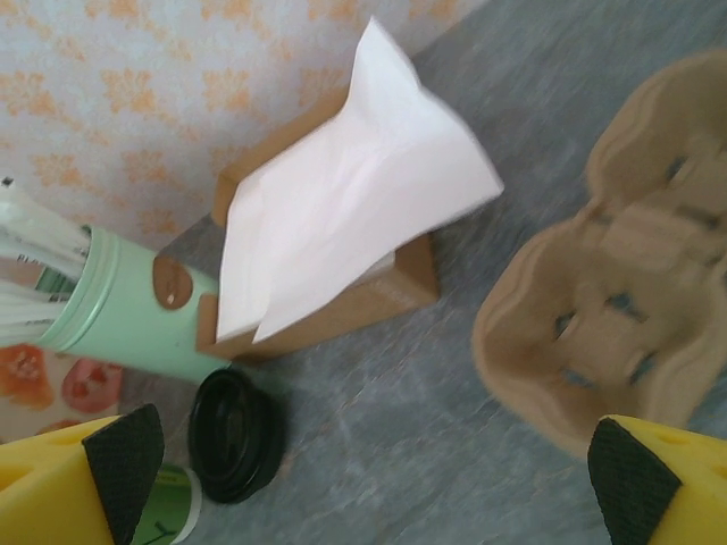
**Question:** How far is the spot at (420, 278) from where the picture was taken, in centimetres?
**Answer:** Roughly 30.6 centimetres.

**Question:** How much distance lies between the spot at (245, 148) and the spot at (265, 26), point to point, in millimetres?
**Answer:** Roughly 142 millimetres.

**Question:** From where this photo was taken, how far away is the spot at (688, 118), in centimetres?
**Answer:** Roughly 24.3 centimetres.

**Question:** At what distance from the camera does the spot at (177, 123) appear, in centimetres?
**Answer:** Roughly 47.4 centimetres.

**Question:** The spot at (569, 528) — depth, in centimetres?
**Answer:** Roughly 22.2 centimetres.

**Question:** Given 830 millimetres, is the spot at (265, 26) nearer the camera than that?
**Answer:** Yes.

